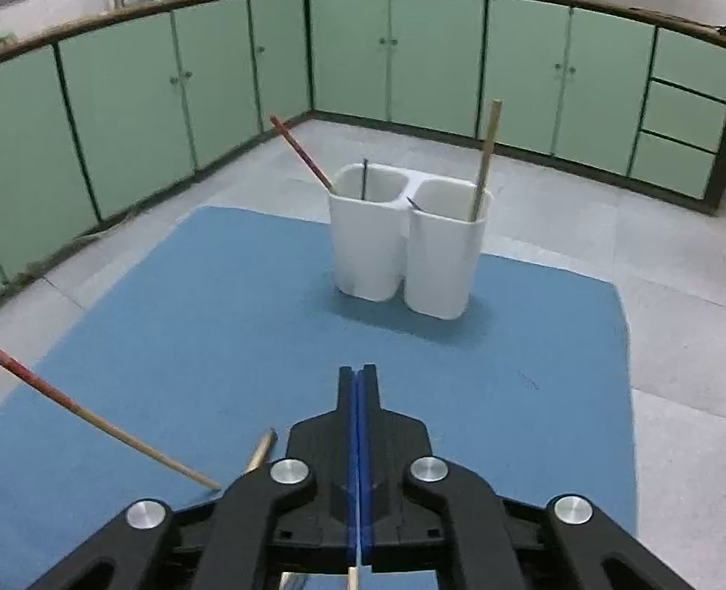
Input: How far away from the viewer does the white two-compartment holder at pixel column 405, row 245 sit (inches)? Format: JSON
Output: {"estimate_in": 17.1}
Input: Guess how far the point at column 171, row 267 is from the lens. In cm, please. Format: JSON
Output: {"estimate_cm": 53.9}
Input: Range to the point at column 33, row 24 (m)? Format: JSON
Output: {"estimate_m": 1.304}
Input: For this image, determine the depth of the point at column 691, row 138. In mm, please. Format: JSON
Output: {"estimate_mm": 1494}
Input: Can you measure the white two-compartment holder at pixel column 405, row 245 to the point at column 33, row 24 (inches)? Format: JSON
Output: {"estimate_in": 77.7}
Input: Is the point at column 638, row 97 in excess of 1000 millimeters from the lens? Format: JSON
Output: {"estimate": true}
